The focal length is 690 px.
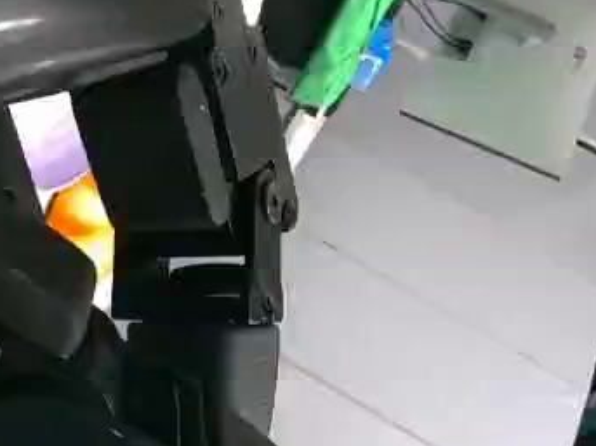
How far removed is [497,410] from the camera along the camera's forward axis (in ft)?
6.577

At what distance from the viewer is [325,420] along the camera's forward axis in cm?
186.5

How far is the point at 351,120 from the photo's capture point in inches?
92.64

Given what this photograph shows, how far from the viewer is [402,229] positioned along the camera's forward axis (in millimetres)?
2207

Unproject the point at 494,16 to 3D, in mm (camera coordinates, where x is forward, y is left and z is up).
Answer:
(1584, -437, 466)

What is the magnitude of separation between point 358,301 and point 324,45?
1.154 metres

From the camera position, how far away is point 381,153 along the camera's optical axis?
7.621ft

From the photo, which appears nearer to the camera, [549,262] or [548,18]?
[548,18]

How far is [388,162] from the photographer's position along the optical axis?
2.314 metres

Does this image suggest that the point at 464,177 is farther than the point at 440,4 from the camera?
Yes

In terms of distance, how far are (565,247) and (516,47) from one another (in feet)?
3.174

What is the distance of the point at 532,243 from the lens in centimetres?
231.2

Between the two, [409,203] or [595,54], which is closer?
[595,54]

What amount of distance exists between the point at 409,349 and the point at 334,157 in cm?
66.3

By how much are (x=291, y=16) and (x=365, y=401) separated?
1.224m

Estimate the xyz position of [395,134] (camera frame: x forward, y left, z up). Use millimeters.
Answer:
(2378, -325, 303)

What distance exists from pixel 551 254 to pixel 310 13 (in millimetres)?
1593

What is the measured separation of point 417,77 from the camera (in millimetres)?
1522

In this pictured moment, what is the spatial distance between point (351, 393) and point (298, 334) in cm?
21.8

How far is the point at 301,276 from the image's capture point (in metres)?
2.043

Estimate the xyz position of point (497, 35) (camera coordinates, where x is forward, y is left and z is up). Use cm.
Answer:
(159.8, -44.8, 42.7)
